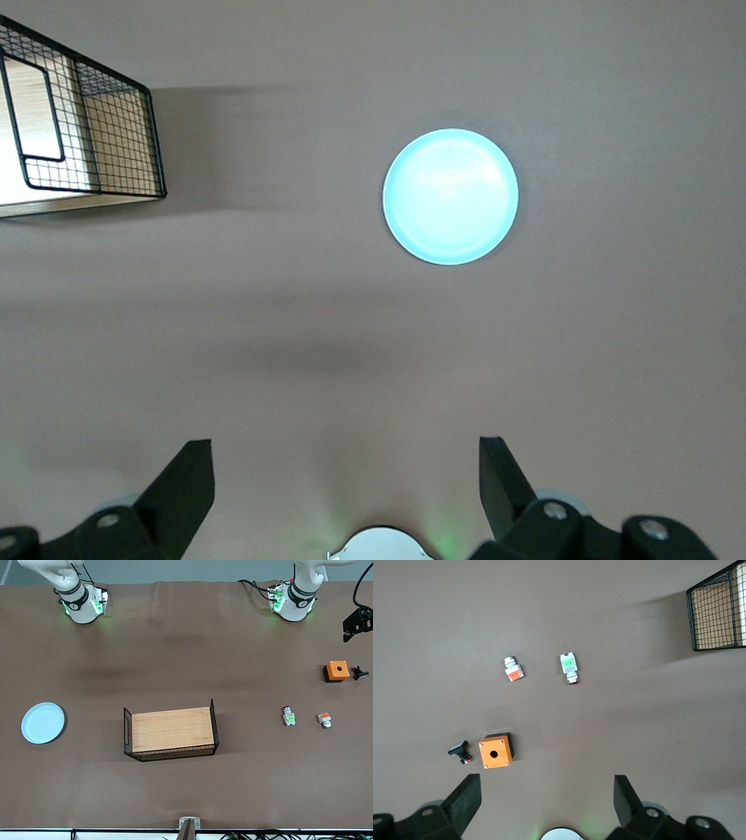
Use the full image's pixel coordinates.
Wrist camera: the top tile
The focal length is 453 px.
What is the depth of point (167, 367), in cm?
71.3
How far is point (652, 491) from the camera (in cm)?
67.8
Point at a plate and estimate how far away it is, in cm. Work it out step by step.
Position in the image: (452, 197)
Opposite edges: (382, 197), (518, 197)
Size in the image = 518 − 382 = 136 px
Real size ≈ 18.8 cm
Depth = focal length × real size ÷ size in the image = 453 × 18.8 ÷ 136 = 62.6 cm
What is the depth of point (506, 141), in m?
0.620
